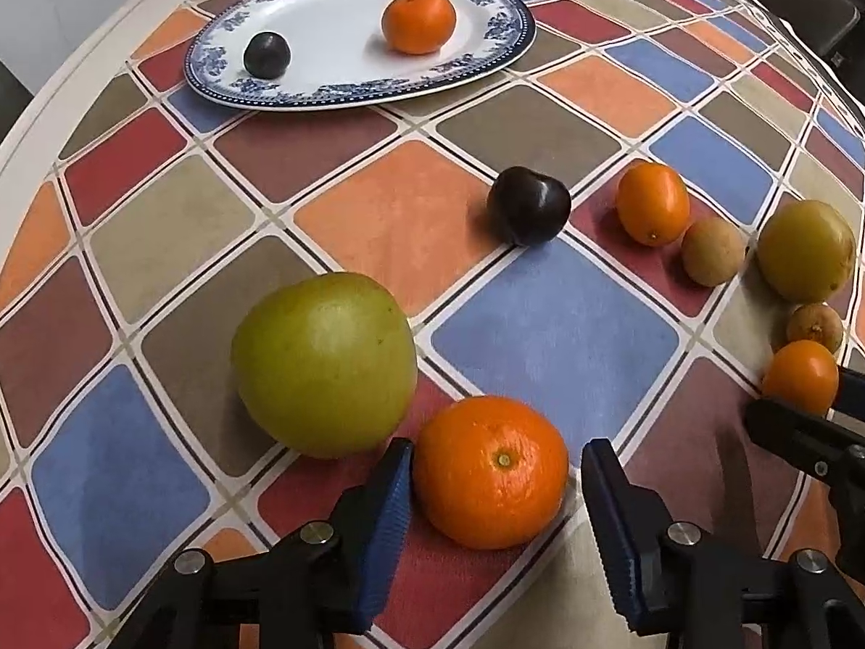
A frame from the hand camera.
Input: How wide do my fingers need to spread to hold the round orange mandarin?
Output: Roughly 1.5 inches
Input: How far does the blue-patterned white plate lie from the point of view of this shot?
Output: Roughly 6.9 inches
